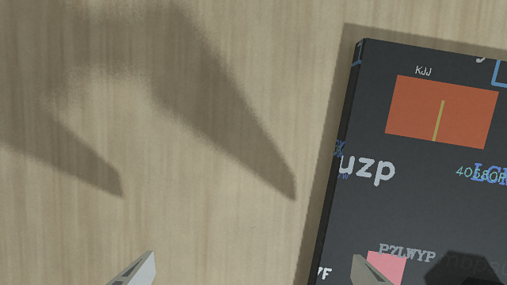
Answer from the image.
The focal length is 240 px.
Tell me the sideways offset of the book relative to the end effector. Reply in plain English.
The lateral offset of the book from the gripper fingertips is 3.3 in to the right.
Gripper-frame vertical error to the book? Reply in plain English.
Relative to where the jaws point in the wrist view, the book is 1.4 in up.
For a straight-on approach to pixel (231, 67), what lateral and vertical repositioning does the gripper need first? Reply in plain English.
Before approaching pixel (231, 67), the arm must first move 0.5 in to the left and 3.4 in up.
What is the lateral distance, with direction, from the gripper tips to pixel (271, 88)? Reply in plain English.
The left/right gap between the gripper fingers and pixel (271, 88) measures 0.4 in to the right.
